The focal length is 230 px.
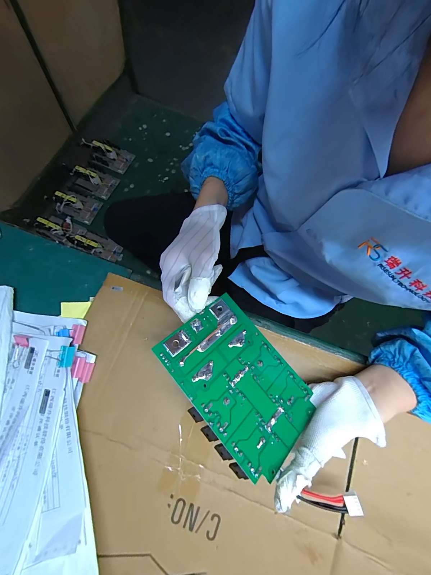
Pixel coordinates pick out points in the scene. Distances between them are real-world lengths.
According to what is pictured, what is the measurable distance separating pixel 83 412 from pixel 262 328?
0.859ft

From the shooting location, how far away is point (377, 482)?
27.6 cm

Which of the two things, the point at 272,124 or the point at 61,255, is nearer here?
the point at 272,124

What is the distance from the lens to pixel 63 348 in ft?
0.97

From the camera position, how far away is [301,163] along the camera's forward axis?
0.23 m

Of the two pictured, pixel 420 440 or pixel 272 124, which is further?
pixel 420 440

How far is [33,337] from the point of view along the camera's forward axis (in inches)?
12.13

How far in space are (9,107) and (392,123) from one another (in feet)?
3.70

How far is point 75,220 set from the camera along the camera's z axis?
36.65 inches

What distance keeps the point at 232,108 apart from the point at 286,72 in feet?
0.51

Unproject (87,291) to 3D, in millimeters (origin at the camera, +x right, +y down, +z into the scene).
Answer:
(-198, 7, 353)

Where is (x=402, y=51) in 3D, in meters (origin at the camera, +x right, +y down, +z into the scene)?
(0.115, -0.145, 0.140)

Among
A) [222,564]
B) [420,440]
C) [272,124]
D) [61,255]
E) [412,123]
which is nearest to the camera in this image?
[412,123]

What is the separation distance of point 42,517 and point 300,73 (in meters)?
0.50

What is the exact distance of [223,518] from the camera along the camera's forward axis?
0.882ft

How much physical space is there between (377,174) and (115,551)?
0.47 meters

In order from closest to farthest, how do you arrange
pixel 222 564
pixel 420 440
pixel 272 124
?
pixel 272 124, pixel 222 564, pixel 420 440

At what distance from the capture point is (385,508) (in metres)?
0.27

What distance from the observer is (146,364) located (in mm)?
317

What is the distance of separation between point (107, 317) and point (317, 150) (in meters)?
0.33

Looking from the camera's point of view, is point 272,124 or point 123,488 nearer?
point 272,124

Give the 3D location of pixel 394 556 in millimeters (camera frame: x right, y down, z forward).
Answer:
(204, 306, 259)

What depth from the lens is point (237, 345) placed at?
0.851 ft
